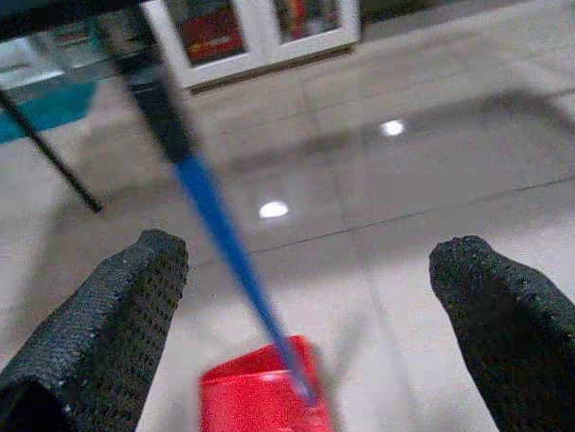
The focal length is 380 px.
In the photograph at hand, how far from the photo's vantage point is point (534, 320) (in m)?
0.066

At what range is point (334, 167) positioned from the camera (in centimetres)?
107.2

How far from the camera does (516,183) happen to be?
90.5cm

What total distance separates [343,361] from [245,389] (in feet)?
0.651

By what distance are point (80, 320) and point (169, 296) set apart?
0.098 feet

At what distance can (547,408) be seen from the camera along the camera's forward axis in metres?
0.065

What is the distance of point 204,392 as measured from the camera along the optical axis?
74.6 centimetres

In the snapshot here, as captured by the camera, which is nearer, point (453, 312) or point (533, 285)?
point (533, 285)

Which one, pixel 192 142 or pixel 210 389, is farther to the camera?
pixel 210 389

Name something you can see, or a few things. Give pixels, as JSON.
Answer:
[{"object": "red plastic dustpan", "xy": [261, 408]}]

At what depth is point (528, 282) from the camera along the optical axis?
73 millimetres

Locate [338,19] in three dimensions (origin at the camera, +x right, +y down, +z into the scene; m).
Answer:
(0.181, -0.702, 1.349)

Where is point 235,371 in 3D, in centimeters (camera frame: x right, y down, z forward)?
(-10.1, 30.3, 73.8)

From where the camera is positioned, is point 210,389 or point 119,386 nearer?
point 119,386

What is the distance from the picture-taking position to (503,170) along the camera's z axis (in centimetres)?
93.4

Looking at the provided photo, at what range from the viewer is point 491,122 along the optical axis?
1.040 m

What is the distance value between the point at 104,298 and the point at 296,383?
0.500m

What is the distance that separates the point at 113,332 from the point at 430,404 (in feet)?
2.379
